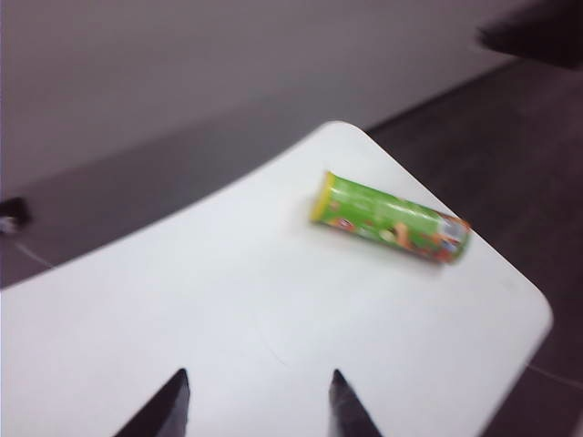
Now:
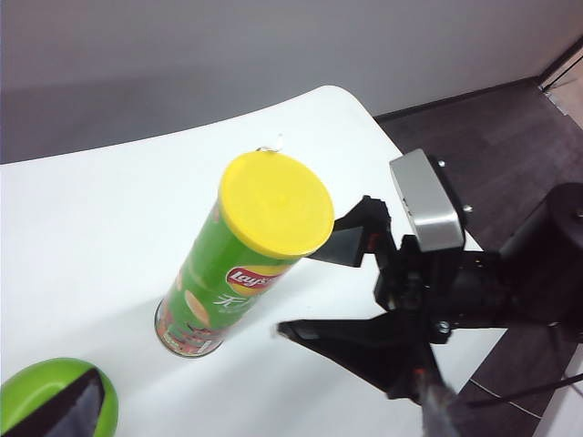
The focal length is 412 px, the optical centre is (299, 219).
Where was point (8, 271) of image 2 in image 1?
[60, 372]
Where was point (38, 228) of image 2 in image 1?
[80, 327]
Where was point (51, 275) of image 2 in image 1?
[96, 368]
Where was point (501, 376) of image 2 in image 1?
[568, 362]
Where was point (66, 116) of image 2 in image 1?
[101, 186]
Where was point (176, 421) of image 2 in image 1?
out of view
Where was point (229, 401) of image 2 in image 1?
out of view
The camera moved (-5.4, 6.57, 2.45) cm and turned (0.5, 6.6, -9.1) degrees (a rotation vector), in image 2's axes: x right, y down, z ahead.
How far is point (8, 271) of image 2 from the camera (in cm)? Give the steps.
Match in image 1: (60, 372)
Lens distortion: small
Corrected for the turn = (60, 372) rotated by (-0.5, -6.6, 9.1) degrees = (-33, 342)
Shift in y = 342 - 271 = 71 px
Pixels from centre = 342 - 219 = 123 px
Depth = (focal length × move down - pixels from centre × move ahead) / shift = (412 × 6.57 - 123 × 2.45) / 71 = (2706.84 - 301.35) / 71 = 2405.49 / 71 = 33.9 cm
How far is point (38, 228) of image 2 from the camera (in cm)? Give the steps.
Match in image 1: (80, 327)
Lens distortion: small
Corrected for the turn = (80, 327) rotated by (-0.5, -6.6, 9.1) degrees = (-2, 296)
Shift in y = 296 - 228 = 68 px
Pixels from centre = 296 - 219 = 77 px
Depth = (focal length × move down - pixels from centre × move ahead) / shift = (412 × 6.57 - 77 × 2.45) / 68 = (2706.84 - 188.65) / 68 = 2518.19 / 68 = 37.0 cm
